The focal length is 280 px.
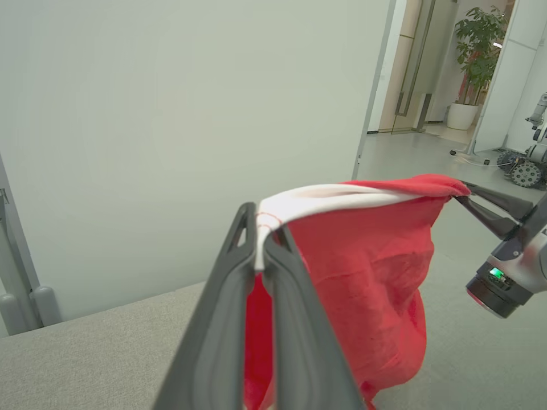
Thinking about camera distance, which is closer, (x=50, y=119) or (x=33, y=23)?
(x=33, y=23)

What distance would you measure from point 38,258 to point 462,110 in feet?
13.795

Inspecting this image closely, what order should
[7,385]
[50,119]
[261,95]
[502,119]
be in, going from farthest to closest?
1. [502,119]
2. [261,95]
3. [50,119]
4. [7,385]

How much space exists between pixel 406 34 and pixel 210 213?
311.7 cm

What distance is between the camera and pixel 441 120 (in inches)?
143.16

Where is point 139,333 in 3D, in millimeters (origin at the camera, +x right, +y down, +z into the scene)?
(-194, 187, 387)

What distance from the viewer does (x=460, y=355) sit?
16.83 inches

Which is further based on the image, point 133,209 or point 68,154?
point 133,209

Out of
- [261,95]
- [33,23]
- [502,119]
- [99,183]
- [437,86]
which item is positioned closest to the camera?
[33,23]

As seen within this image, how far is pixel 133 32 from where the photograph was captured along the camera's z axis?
0.469m

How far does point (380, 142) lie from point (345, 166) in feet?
7.310

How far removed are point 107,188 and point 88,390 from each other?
1.272ft

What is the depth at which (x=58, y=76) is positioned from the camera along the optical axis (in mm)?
437

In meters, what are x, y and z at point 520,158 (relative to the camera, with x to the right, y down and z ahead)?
(1.838, -0.351, 2.152)

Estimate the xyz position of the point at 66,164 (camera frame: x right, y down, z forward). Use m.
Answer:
(-0.406, -0.080, 0.502)

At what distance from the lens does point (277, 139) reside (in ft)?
2.417

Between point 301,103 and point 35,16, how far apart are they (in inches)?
22.38

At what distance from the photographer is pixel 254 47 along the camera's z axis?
1.958ft

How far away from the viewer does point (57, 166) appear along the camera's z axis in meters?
0.495

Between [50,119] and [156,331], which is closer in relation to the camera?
[156,331]

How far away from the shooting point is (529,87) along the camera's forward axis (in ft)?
8.398

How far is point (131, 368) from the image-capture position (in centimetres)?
33.8

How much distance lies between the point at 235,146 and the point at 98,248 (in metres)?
0.404
